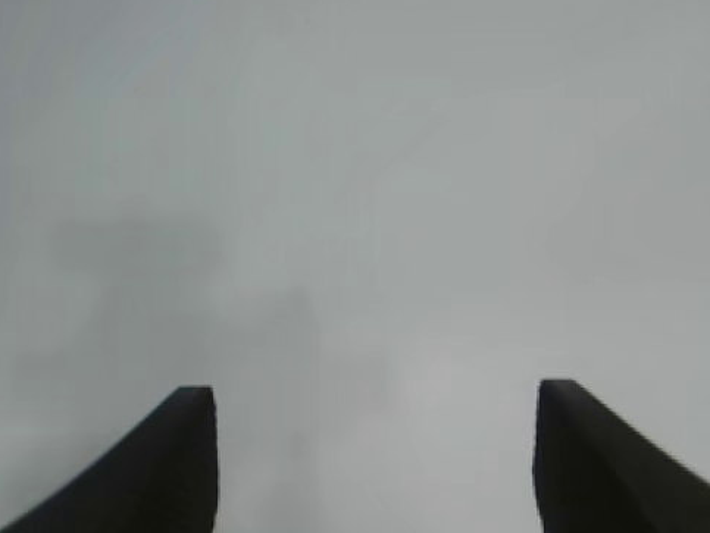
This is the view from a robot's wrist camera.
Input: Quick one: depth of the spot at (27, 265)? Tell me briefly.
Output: Approximately 42.3 cm.
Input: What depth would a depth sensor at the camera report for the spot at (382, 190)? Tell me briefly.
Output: About 42.9 cm.
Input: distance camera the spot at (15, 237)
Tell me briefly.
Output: That's 43.5 cm.
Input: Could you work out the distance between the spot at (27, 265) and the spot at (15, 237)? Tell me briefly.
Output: About 2.4 cm apart.
